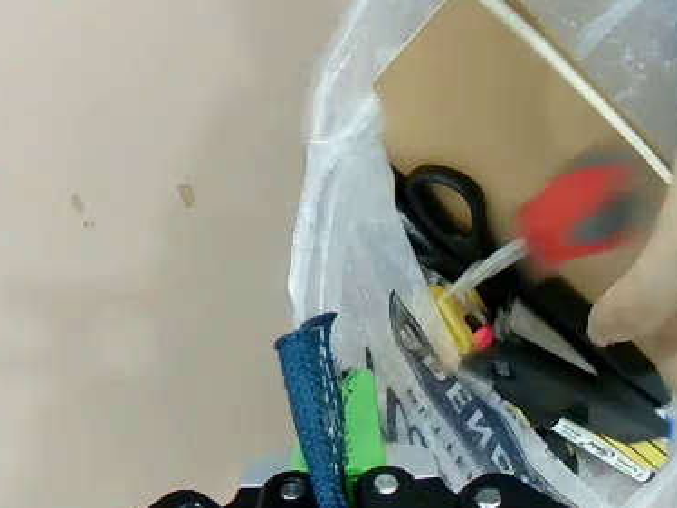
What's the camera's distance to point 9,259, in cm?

32 centimeters

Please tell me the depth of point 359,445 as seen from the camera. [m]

0.12 meters

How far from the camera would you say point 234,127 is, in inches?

14 inches

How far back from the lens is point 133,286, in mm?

332 millimeters

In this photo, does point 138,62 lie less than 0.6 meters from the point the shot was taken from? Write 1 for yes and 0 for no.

1

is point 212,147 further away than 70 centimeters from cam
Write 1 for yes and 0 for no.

0

